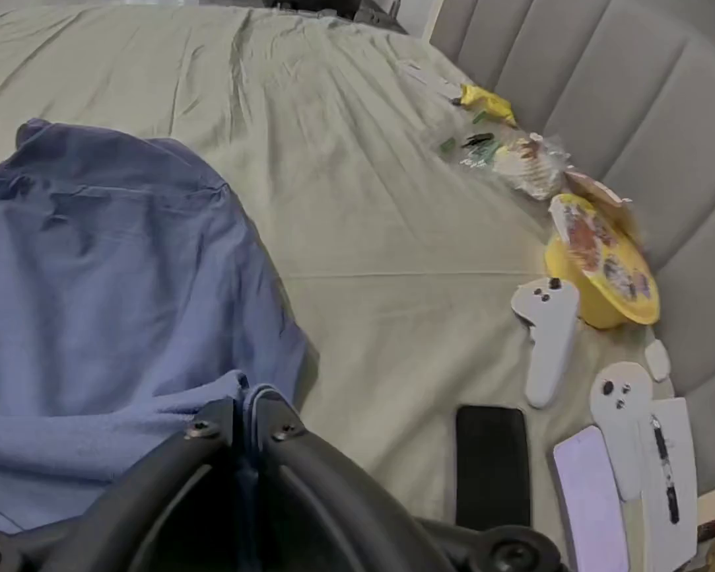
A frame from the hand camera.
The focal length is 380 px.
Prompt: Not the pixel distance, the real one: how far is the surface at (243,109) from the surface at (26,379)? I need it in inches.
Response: 14.7

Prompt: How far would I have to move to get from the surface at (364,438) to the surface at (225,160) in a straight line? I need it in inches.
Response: 11.0

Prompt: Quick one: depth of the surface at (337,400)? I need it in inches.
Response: 9.6

